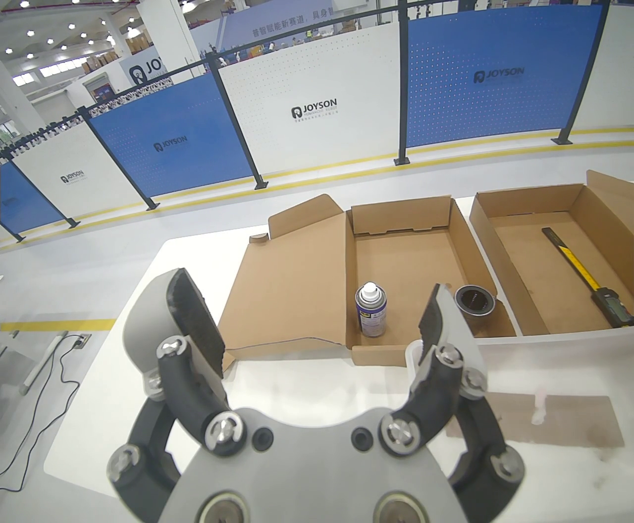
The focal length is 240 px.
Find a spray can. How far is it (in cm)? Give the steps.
Pixel: (371, 310)
Edge pixels: (356, 309), (387, 309)
Size in the image = 387 − 356 = 31 px
Actual size ≈ 4.3 cm
Distance = focal length × actual size / size in the image = 240 × 4.3 / 31 = 33.3 cm
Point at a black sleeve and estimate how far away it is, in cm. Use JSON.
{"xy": [474, 301], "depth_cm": 33.2}
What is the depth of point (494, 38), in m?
1.532
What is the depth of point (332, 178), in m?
2.288
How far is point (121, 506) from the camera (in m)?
0.308
